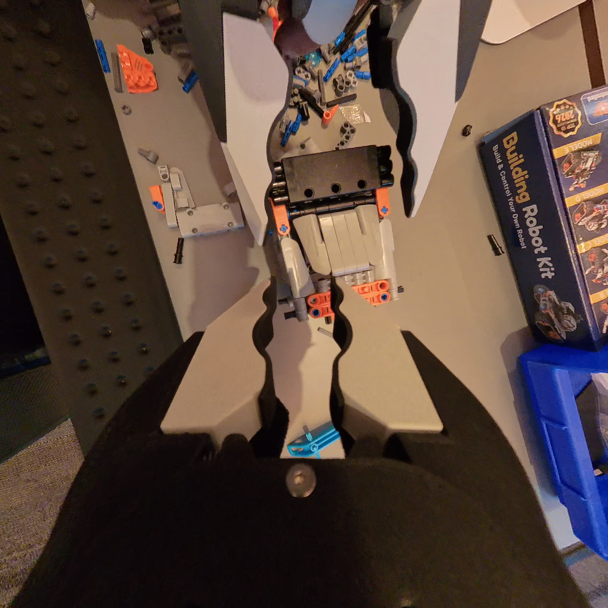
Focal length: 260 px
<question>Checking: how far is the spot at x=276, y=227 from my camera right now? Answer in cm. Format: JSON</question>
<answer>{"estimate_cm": 15.4}</answer>
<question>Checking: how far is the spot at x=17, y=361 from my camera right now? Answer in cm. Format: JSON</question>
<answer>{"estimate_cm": 32.6}</answer>
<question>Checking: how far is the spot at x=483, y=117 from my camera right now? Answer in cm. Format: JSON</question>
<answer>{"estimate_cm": 27.2}</answer>
